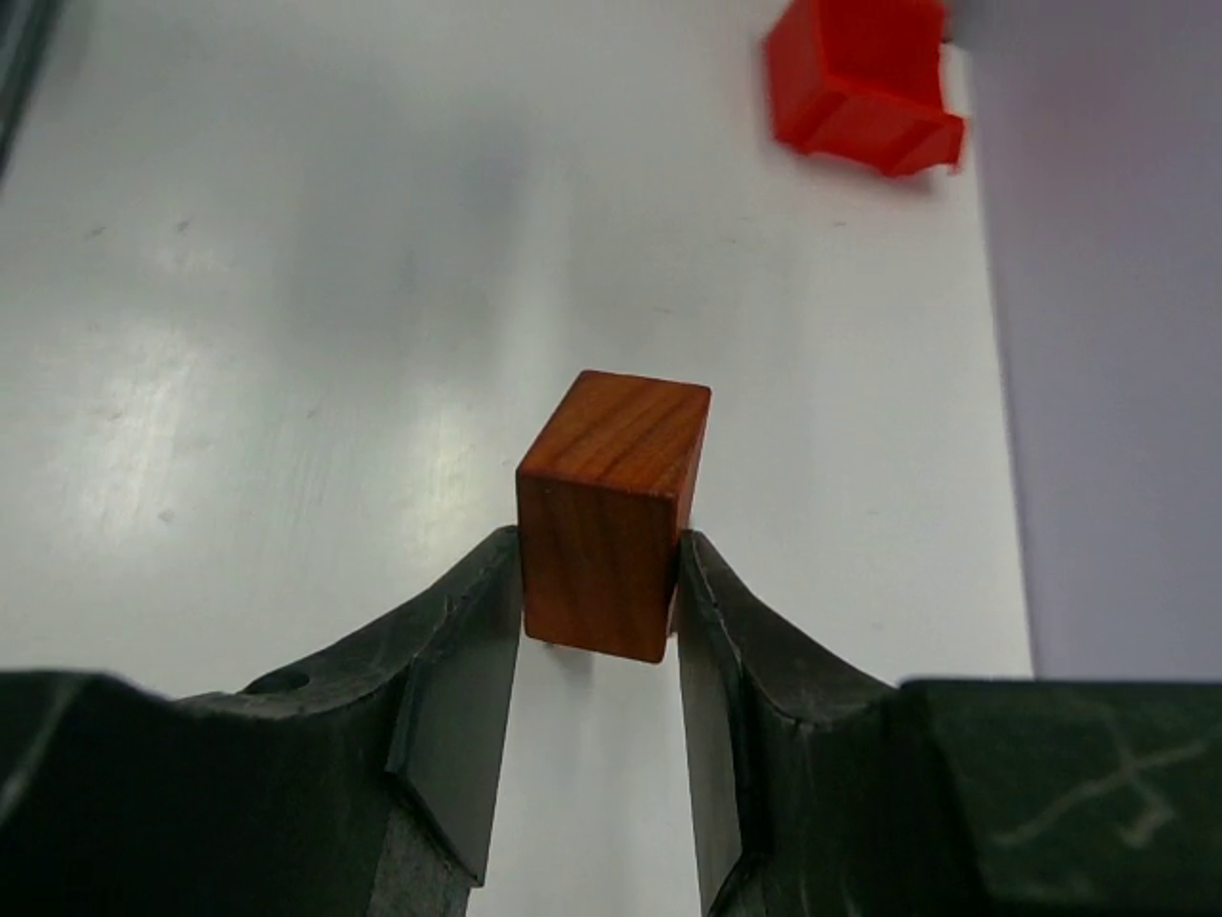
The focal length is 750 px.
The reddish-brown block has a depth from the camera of 133 mm.
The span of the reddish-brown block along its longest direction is 58 mm.
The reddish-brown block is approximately 31 mm in width.
